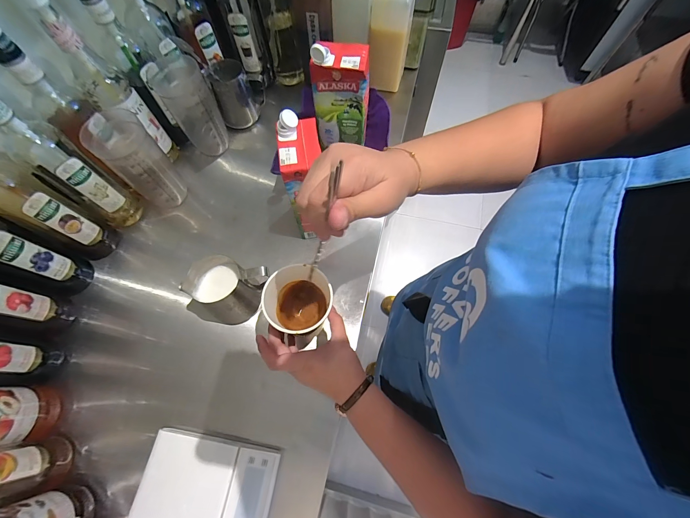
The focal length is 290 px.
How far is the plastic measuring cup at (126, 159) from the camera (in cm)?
54.4
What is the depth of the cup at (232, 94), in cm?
66.0
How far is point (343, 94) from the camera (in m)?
0.513
